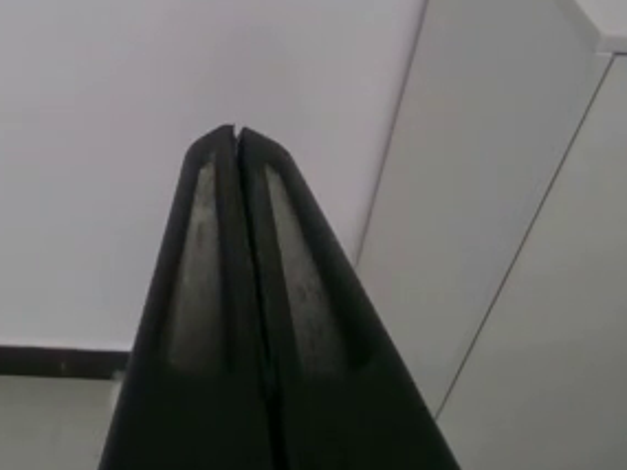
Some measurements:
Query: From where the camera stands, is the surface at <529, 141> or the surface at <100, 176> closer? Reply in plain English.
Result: Looking at the surface at <529, 141> and the surface at <100, 176>, the camera sits closer to the surface at <529, 141>.
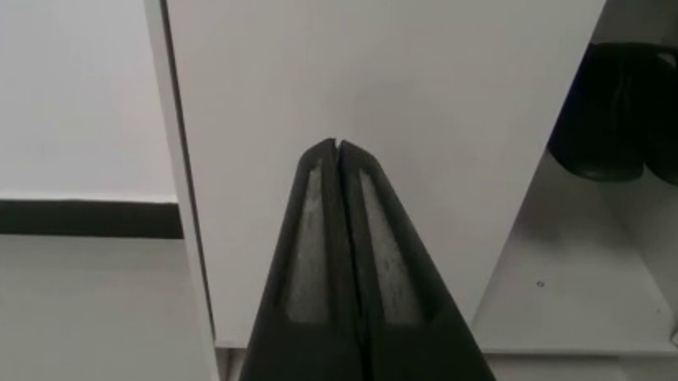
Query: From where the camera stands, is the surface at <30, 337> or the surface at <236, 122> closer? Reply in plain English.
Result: Looking at the surface at <30, 337> and the surface at <236, 122>, the camera sits closer to the surface at <236, 122>.
